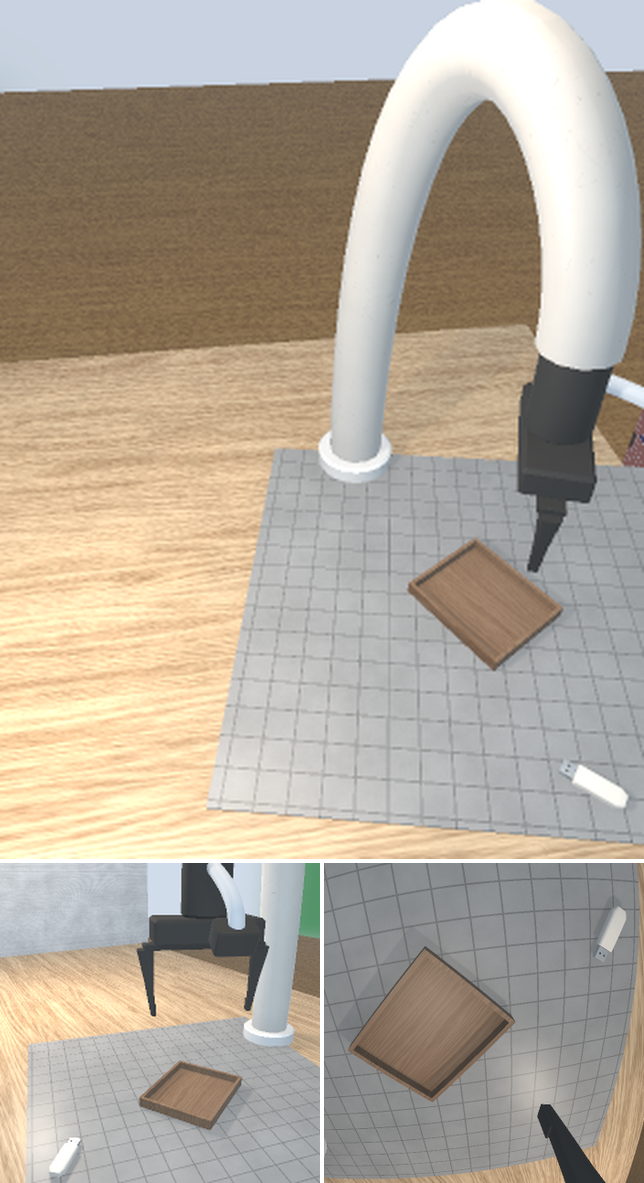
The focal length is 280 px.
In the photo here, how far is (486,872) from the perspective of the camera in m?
0.193

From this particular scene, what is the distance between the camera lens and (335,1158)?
0.311 metres

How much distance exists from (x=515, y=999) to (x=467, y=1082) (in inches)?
3.88

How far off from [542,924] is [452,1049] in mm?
137

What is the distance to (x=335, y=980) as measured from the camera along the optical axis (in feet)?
0.683

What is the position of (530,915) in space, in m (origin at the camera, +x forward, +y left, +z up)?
(0.214, -0.040, 0.087)

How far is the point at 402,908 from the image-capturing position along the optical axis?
194mm

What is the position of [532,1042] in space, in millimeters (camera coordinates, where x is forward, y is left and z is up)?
(270, -49, -19)

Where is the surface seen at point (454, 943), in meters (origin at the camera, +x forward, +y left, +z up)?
(0.214, 0.023, 0.064)

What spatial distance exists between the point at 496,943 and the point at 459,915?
0.037 meters

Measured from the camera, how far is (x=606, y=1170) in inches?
17.23

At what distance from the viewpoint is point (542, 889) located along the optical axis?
0.675 ft

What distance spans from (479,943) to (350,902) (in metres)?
0.109

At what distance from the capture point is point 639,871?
0.693ft

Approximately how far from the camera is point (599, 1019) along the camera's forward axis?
27.2cm

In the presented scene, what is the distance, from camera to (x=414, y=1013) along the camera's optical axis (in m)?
0.232
